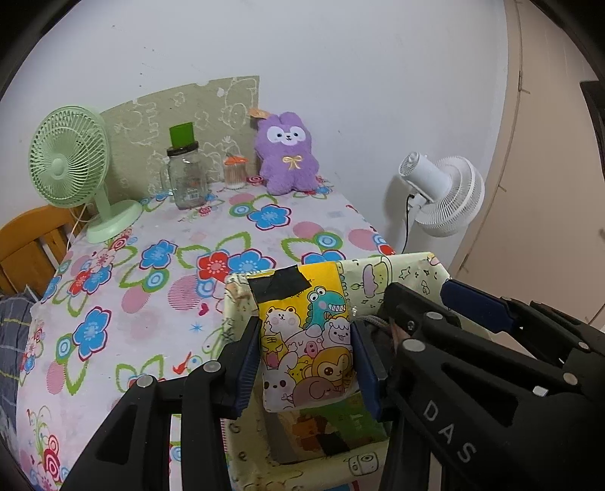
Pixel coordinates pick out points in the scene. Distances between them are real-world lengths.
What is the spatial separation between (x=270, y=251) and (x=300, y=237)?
0.194ft

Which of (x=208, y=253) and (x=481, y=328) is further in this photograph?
(x=208, y=253)

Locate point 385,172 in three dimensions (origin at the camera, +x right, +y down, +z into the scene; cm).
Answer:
(27.4, -31.3, 72.4)

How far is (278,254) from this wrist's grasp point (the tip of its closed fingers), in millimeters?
230

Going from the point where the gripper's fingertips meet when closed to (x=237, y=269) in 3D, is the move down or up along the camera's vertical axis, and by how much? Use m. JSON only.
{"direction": "up", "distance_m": 0.027}

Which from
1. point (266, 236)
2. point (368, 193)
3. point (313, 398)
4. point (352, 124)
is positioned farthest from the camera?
point (368, 193)

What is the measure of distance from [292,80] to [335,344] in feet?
2.025

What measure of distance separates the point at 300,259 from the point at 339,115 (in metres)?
0.473

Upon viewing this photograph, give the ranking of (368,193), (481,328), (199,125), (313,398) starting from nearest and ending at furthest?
1. (313,398)
2. (481,328)
3. (199,125)
4. (368,193)

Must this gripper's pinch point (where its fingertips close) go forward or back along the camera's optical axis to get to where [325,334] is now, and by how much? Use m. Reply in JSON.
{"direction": "back", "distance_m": 0.029}

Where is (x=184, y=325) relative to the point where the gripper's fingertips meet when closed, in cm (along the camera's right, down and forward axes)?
(-14.7, 4.0, 11.9)

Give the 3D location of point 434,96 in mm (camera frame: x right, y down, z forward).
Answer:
(447, -579, 554)

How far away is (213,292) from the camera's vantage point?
0.289 metres

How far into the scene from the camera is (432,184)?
0.578m

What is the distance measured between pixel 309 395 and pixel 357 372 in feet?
0.077

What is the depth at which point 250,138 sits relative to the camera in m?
0.533

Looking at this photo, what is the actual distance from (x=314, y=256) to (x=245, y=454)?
11.34 inches

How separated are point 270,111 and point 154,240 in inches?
16.44

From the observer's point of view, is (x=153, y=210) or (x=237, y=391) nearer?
(x=237, y=391)

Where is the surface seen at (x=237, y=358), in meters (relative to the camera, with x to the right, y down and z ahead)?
(-0.026, 0.036, 0.082)

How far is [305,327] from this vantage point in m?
0.103

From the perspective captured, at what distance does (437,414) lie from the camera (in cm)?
3.8

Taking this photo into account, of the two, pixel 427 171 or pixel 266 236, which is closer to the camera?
pixel 266 236

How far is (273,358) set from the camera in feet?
0.316

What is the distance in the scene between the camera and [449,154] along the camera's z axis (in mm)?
732

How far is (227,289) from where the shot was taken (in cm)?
16.5

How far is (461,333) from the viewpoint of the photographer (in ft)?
0.214
